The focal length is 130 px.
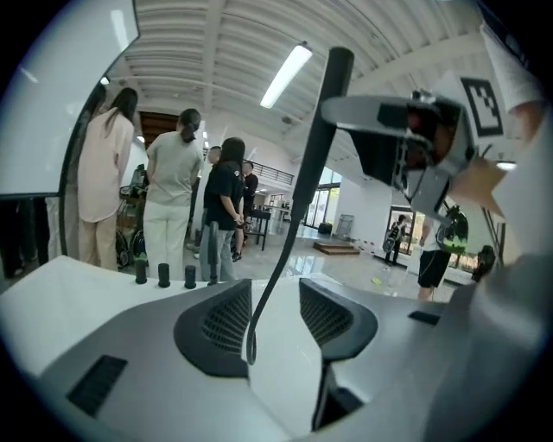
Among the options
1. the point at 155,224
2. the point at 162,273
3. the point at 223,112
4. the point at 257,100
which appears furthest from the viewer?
the point at 223,112

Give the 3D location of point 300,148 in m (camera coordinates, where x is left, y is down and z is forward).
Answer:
(-0.637, -1.783, 3.130)

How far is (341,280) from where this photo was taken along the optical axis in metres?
1.961

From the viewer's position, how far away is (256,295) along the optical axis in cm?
51.4

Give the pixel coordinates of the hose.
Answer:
[293, 226]

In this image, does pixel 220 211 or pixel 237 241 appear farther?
pixel 237 241

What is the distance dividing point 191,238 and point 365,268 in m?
3.938

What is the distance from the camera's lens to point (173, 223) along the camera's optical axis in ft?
2.711

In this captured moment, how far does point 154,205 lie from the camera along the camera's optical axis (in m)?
0.703

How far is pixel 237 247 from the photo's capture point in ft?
6.992

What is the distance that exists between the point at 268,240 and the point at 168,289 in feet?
9.379

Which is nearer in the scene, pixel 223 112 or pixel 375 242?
pixel 223 112

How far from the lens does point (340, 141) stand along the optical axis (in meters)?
2.574

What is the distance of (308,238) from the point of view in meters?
3.703

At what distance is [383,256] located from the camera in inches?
134.04

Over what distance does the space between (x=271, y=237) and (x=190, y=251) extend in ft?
6.143

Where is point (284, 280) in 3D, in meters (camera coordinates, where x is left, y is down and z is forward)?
(-0.047, 0.329, 0.645)

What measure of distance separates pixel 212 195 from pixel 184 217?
283mm
